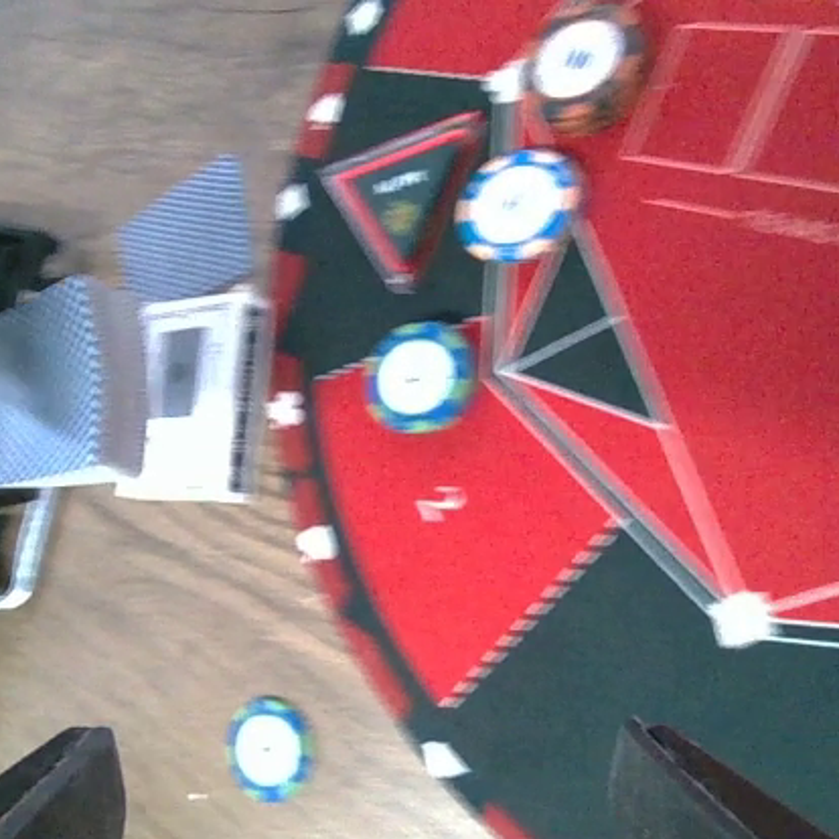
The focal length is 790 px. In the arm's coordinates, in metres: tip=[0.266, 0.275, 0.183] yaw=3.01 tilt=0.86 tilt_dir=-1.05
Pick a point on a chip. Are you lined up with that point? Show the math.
Chip: at (515, 207)
Going straight down, the gripper lands at: (698, 704)
Offset right in the image ≈ -0.042 m
Offset up in the image ≈ 0.164 m
Image right, in the arm's axes = (cos(yaw), sin(yaw)) = (cos(3.01), sin(3.01)) = (-0.991, 0.131)
Image up, in the arm's axes = (-sin(yaw), cos(yaw)) = (-0.131, -0.991)
Move = offset right · image right + offset up · image up = -0.042 · (-0.991, 0.131) + 0.164 · (-0.131, -0.991) = (0.020, -0.168) m
New position = tip + move = (0.266, 0.275) + (0.020, -0.168) = (0.286, 0.107) m
Distance to move = √(0.020² + (-0.168)²) = 0.169 m
Lined up (within 0.02 m)? 0.169 ≥ 0.02, so no
